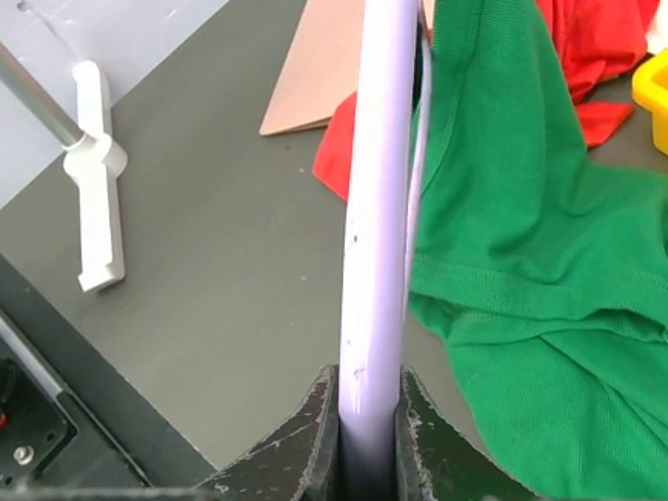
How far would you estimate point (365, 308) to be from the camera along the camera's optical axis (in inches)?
4.24

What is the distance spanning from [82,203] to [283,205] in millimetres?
212

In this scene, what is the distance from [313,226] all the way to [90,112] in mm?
357

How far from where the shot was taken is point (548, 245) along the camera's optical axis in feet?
1.214

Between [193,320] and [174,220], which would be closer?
[193,320]

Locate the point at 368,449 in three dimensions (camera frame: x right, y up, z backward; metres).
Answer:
(0.005, -0.031, -0.091)

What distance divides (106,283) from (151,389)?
4.61 inches

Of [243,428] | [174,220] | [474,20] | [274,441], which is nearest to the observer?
[274,441]

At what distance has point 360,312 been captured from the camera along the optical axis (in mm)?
108

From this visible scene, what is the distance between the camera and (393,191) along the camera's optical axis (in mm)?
109

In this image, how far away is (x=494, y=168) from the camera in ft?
1.117

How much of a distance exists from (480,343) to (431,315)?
1.49 inches

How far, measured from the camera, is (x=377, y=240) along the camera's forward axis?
0.355 ft

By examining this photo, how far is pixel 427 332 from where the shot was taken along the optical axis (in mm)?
396

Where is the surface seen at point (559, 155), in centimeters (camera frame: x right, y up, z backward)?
(14.0, 5.9, -36.8)

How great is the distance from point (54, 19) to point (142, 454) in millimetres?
540

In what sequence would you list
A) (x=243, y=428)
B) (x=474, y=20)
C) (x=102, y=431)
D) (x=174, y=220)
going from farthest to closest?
(x=174, y=220), (x=102, y=431), (x=243, y=428), (x=474, y=20)

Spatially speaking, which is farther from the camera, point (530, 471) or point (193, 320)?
point (193, 320)

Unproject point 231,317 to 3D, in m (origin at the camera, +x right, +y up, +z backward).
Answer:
(-0.078, -0.052, -0.471)

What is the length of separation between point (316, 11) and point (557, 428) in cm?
53.3

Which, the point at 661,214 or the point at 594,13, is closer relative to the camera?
the point at 661,214

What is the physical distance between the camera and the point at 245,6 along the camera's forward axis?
76.1 centimetres

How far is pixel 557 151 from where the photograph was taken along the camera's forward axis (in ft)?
1.202
